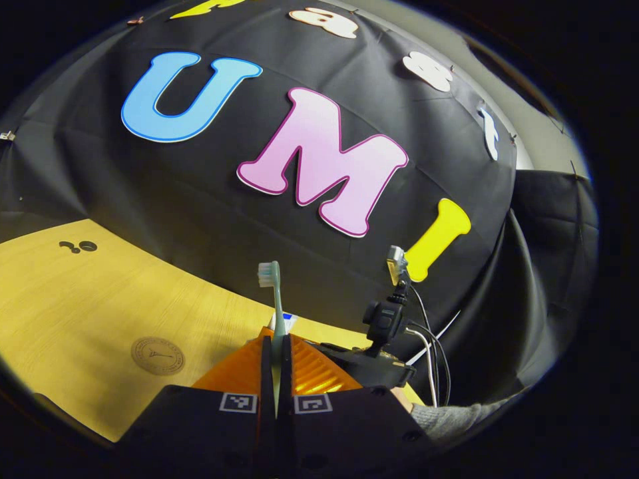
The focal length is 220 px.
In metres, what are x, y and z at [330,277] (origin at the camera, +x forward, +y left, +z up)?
(0.594, -0.033, -0.122)

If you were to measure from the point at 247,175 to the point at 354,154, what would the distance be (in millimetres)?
259

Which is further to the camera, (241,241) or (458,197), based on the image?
(458,197)

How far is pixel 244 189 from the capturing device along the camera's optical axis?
1.470ft

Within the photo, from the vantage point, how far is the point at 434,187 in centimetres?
56.9

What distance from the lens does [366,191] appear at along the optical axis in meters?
0.517

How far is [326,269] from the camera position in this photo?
1.902ft

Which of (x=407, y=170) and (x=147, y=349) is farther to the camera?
(x=407, y=170)

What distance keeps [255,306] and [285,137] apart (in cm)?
52.2

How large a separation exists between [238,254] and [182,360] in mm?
332

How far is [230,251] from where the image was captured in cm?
51.3

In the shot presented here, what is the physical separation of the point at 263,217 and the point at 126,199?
1.317ft

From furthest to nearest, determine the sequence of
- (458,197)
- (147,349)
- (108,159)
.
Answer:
1. (458,197)
2. (108,159)
3. (147,349)

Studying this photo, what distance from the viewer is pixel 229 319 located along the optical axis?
0.453 meters

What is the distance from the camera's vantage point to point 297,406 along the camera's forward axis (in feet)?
0.180

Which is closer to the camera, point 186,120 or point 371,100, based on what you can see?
point 186,120

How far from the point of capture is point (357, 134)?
461 mm

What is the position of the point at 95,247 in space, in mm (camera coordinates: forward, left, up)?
(321, 573, -20)

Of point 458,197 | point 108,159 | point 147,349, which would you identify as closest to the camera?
point 147,349

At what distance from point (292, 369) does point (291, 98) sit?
53.3 cm

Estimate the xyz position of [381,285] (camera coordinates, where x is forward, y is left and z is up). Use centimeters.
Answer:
(65.2, -20.2, -16.2)

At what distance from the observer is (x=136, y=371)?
16.0 cm

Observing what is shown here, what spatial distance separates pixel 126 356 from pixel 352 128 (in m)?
0.689
